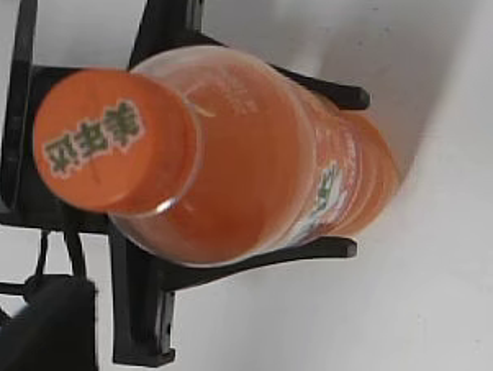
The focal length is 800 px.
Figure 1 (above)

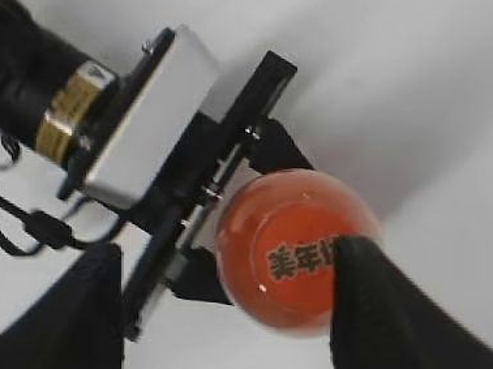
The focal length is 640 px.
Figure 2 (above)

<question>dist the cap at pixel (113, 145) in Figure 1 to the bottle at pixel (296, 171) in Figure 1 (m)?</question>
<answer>~0.065 metres</answer>
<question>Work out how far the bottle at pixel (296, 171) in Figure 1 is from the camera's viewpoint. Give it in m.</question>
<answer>~0.223 metres</answer>
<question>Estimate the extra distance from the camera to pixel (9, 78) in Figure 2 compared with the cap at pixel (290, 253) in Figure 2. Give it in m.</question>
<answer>~0.130 metres</answer>
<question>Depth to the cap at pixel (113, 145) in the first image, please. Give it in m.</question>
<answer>~0.173 metres</answer>
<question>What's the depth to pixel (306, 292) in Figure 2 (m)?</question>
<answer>~0.171 metres</answer>
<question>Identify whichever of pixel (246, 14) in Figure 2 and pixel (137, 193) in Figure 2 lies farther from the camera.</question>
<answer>pixel (246, 14) in Figure 2</answer>
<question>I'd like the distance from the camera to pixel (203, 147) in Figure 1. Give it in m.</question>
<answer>~0.190 metres</answer>
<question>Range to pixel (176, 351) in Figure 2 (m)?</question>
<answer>~0.412 metres</answer>
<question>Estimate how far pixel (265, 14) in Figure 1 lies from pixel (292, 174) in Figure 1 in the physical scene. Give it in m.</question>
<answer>~0.207 metres</answer>
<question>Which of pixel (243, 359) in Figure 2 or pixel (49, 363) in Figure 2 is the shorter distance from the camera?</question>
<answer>pixel (49, 363) in Figure 2</answer>
